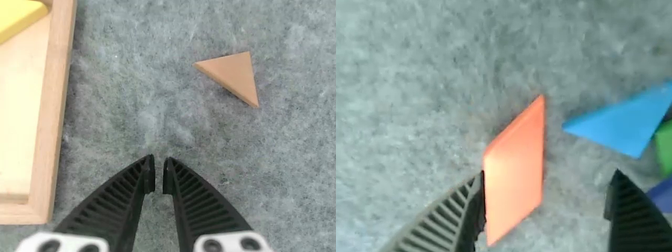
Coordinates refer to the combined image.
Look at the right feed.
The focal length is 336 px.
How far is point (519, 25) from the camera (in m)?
0.128
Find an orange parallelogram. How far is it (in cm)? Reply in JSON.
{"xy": [515, 170], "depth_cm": 13.6}
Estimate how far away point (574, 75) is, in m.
0.134
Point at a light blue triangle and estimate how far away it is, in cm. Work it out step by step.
Pixel: (625, 120)
Edges: (621, 102), (640, 155)
Size in pixels = √((640 - 621)² + (155 - 102)²) = 56 px
Real size ≈ 2.3 cm
Depth = focal length × real size / size in pixels = 336 × 2.3 / 56 = 13.8 cm
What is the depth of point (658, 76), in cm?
13.3
